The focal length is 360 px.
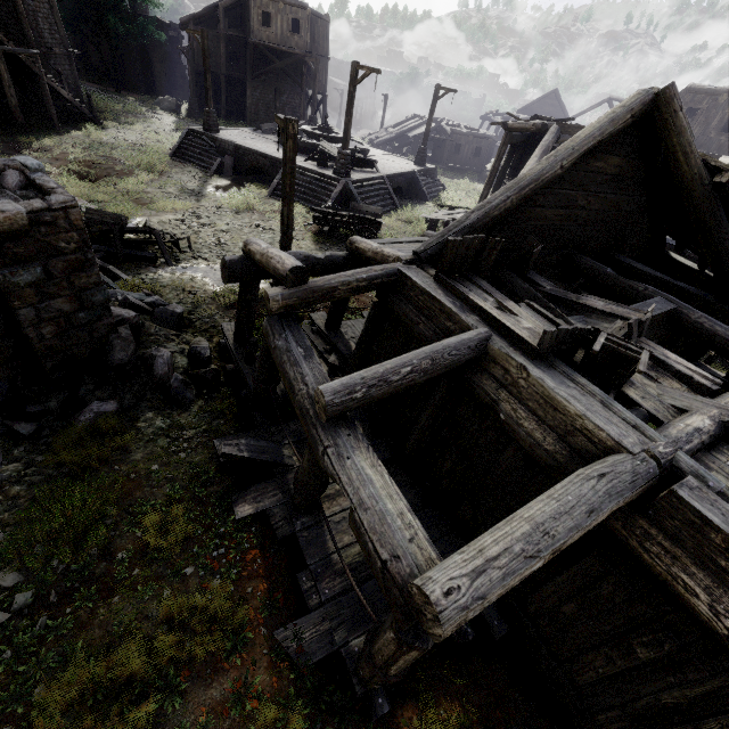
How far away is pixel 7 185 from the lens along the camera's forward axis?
5492mm

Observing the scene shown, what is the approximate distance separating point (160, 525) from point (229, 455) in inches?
51.0

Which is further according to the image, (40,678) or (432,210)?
(432,210)

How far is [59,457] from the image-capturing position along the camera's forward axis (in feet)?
18.0

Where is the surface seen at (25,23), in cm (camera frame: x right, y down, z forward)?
(-1826, -1838, 1964)

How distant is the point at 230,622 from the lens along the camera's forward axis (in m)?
4.34

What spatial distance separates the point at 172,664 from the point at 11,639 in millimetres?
1673

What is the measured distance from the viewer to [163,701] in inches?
147

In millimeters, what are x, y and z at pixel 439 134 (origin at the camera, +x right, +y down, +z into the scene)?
(7465, -22964, 36469)

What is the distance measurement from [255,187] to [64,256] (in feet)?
53.1

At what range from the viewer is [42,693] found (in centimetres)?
346

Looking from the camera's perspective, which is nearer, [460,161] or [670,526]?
[670,526]

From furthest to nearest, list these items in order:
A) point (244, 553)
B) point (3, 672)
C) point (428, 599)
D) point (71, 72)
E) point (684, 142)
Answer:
point (71, 72) → point (684, 142) → point (244, 553) → point (3, 672) → point (428, 599)

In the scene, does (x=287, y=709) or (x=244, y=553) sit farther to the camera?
(x=244, y=553)

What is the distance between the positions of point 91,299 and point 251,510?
4.59 meters

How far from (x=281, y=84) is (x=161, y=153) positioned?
1938cm

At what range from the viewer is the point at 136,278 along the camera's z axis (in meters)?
10.9

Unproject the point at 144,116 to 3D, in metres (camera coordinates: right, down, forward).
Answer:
(-17.59, -19.77, 29.09)

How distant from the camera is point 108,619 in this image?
13.7 feet

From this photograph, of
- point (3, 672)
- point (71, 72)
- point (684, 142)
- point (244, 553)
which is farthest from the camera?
point (71, 72)

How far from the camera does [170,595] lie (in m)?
4.34

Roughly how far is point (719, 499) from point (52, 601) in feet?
22.8

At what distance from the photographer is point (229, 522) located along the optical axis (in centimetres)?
545
